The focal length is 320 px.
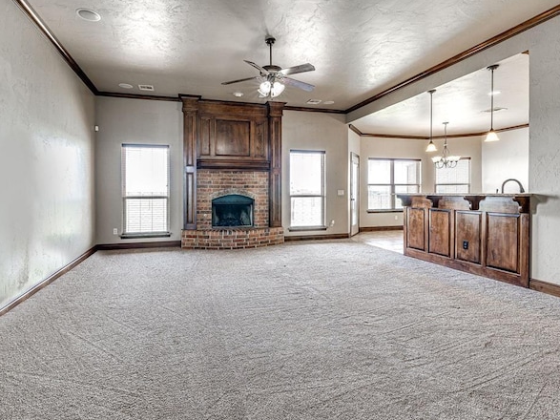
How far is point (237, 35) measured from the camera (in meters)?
3.99

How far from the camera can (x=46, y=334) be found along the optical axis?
2460 mm

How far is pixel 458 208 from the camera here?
4.72 metres

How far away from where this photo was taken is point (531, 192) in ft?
12.4

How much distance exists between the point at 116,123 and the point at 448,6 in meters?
5.75

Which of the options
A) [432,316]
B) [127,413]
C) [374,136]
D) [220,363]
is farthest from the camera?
[374,136]

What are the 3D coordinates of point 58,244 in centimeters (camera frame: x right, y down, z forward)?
(-292, 46, 420)

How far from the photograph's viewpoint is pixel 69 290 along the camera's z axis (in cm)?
360

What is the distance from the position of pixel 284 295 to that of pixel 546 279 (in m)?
2.88

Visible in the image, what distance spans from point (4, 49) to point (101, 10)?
1.03 m

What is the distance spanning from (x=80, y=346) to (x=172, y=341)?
628mm

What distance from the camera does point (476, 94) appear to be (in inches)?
231

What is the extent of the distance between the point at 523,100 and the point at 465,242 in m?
3.83

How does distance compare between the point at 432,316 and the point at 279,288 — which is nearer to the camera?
the point at 432,316

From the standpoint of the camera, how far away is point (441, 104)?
250 inches

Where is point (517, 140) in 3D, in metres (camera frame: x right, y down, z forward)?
(6.17, -1.80, 8.57)

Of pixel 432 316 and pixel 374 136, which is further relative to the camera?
pixel 374 136

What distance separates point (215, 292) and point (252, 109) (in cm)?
463

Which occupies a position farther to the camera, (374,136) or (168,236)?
(374,136)

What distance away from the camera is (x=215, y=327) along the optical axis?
2614mm

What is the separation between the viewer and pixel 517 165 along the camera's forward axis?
338 inches

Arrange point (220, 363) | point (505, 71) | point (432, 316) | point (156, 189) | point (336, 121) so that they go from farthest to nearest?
point (336, 121)
point (156, 189)
point (505, 71)
point (432, 316)
point (220, 363)

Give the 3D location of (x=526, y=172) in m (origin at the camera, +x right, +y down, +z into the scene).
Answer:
(6.27, -0.96, 8.41)
